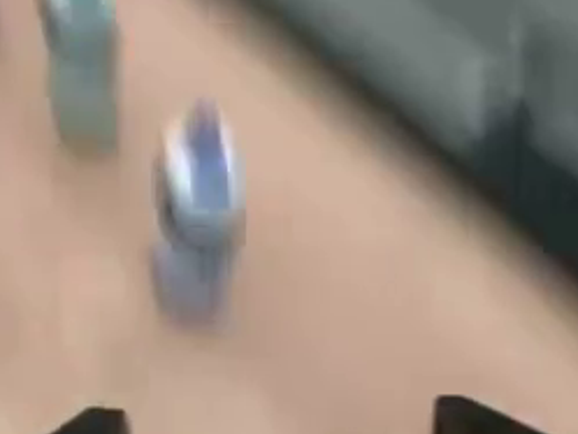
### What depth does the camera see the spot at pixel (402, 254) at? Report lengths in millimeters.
387 mm

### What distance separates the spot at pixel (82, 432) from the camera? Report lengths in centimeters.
8.6 cm

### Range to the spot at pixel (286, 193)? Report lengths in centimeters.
39.0 cm

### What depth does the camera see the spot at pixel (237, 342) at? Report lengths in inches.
13.6 in

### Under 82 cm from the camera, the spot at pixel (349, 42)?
yes

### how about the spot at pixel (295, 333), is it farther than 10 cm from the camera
yes

